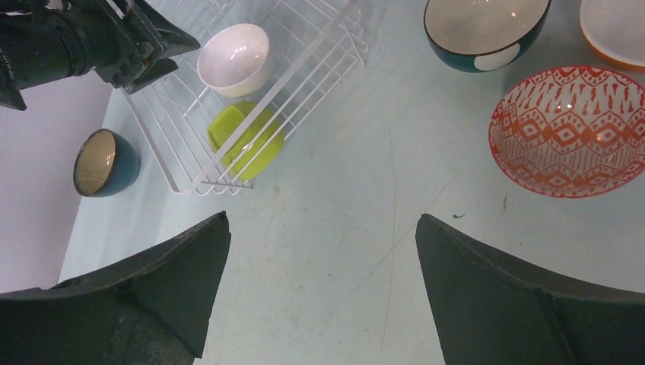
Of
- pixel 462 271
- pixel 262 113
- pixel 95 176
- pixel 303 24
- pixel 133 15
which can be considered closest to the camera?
pixel 462 271

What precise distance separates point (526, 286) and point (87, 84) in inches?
37.10

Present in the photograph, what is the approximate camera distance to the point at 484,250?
0.323 ft

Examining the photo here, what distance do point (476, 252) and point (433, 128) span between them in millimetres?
306

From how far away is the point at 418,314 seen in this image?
34.2 centimetres

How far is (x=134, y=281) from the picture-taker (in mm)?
75

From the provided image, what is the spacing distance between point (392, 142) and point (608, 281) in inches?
9.58

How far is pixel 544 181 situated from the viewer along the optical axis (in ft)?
0.99

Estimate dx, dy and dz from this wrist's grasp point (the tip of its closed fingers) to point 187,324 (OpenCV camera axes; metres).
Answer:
(-0.042, 0.028, -0.047)

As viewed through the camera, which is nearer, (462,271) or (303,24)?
(462,271)

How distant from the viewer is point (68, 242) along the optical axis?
735 millimetres

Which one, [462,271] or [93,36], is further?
[93,36]

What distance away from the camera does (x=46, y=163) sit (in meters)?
0.69

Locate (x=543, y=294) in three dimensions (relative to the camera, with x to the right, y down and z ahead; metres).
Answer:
(0.043, 0.022, 0.063)

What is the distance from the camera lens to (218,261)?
5.22 inches

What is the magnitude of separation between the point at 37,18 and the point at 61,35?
0.02m

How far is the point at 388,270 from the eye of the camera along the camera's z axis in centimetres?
36.8

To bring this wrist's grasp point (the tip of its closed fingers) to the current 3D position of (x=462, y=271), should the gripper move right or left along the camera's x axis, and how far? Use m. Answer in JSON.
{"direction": "right", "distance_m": 0.043}

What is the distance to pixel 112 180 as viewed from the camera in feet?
1.80

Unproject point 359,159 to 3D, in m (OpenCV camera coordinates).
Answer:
(0.043, -0.029, 0.414)

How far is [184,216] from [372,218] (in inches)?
12.61

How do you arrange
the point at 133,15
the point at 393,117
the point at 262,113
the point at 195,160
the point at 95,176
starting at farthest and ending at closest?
1. the point at 95,176
2. the point at 195,160
3. the point at 262,113
4. the point at 393,117
5. the point at 133,15

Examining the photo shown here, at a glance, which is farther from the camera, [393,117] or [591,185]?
[393,117]

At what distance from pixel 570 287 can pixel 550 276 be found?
1.2 centimetres

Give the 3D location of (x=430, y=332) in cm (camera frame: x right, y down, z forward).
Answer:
(10.8, 15.4, 33.4)

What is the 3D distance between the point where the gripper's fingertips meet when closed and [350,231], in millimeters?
254

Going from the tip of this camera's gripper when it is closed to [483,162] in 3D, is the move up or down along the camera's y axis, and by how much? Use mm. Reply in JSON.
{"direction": "up", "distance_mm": 38}
